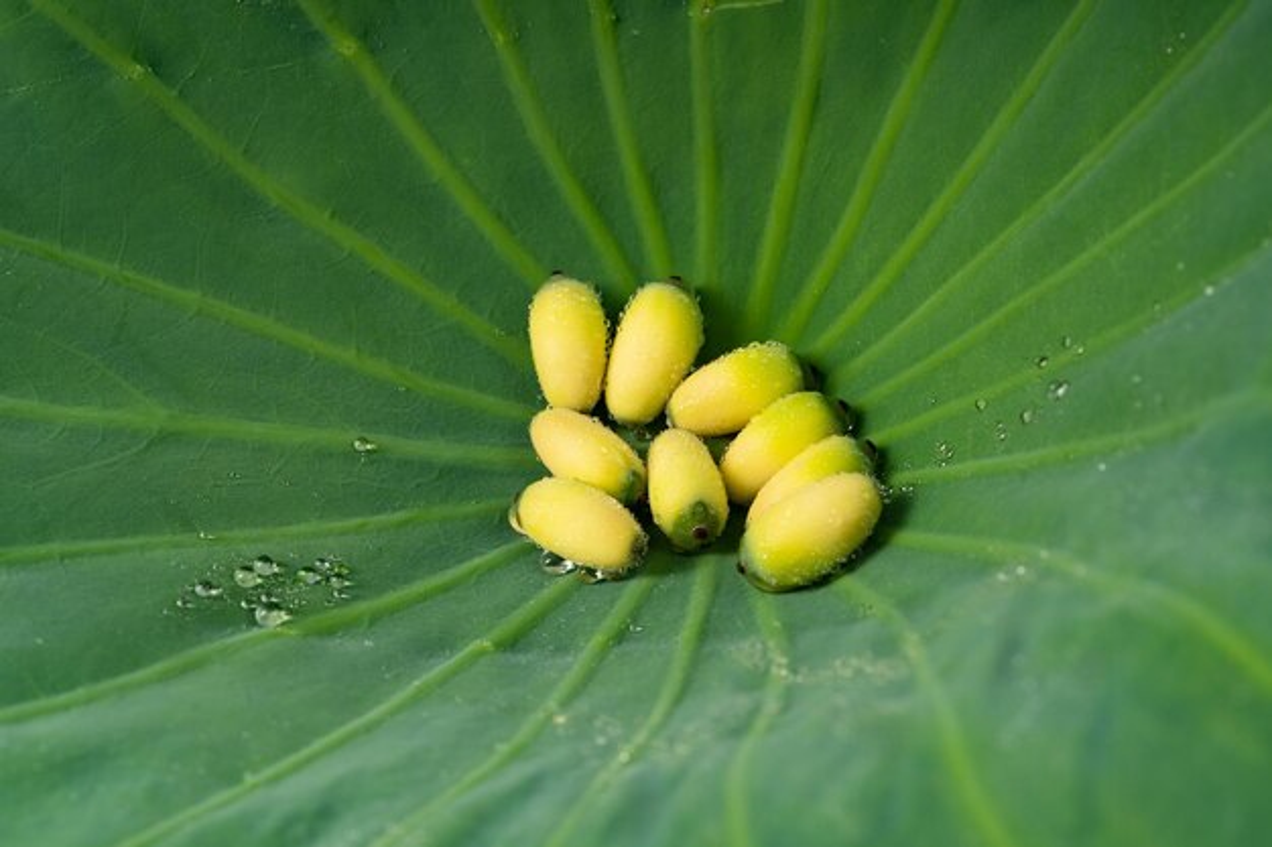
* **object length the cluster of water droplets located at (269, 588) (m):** 0.020
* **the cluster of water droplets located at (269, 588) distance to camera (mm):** 269
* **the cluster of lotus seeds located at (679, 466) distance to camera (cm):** 26.5
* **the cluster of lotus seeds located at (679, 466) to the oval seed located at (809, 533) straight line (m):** 0.019
